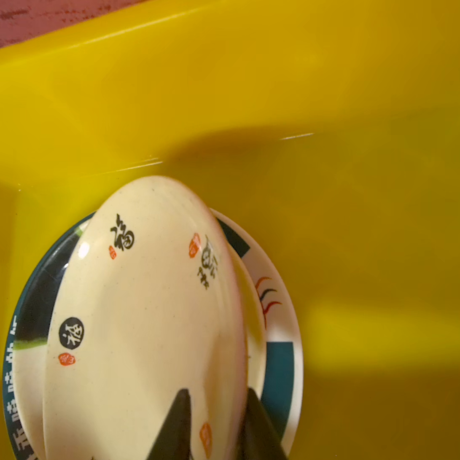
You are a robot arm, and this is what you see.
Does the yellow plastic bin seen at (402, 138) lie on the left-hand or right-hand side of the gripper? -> Right.
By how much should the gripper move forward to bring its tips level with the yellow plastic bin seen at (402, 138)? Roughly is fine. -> About 5 inches.
